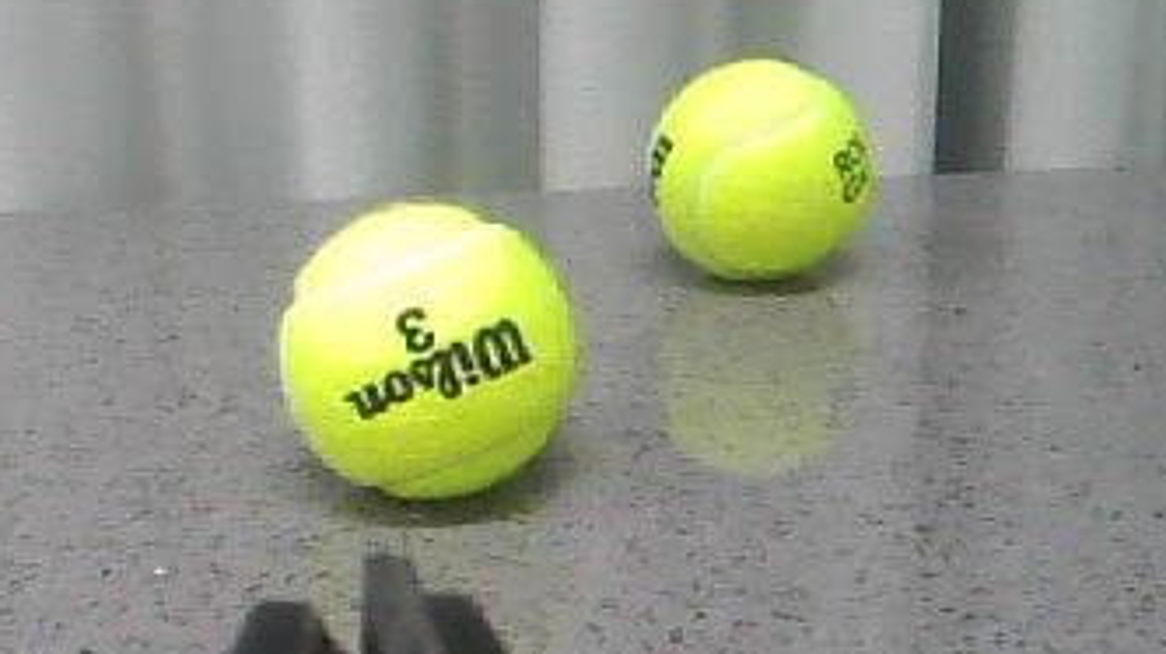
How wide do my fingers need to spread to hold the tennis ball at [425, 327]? Best guess: 66 millimetres.
